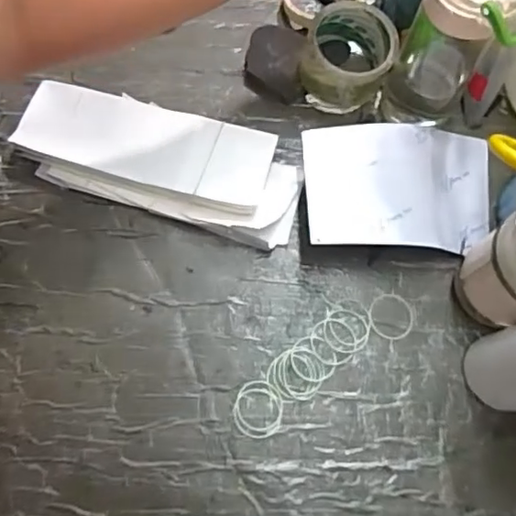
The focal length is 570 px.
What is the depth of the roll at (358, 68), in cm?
60.7
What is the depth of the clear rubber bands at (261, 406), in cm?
50.7
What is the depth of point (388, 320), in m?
0.536
